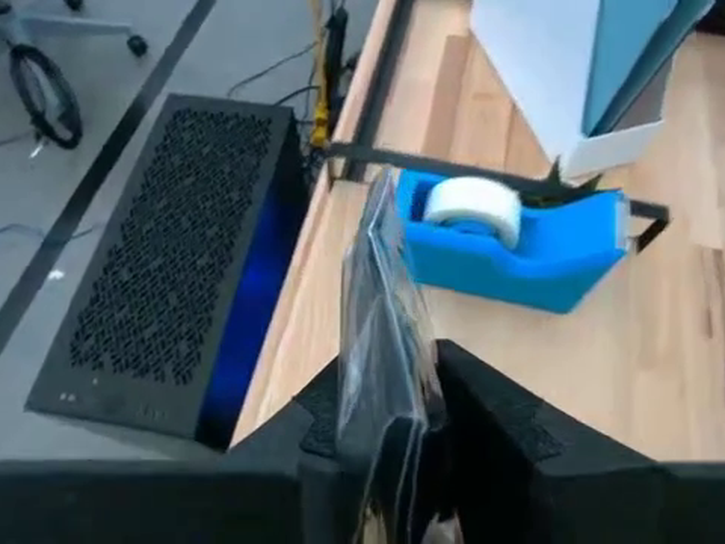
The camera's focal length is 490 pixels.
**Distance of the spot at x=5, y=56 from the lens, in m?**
about 1.790 m

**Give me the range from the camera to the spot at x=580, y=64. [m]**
about 0.433 m

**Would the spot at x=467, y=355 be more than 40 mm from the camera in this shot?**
yes

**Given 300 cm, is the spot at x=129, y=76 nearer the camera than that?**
yes

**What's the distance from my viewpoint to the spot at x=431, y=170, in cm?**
about 28.8 cm

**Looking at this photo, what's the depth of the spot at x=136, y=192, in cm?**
about 81.8 cm

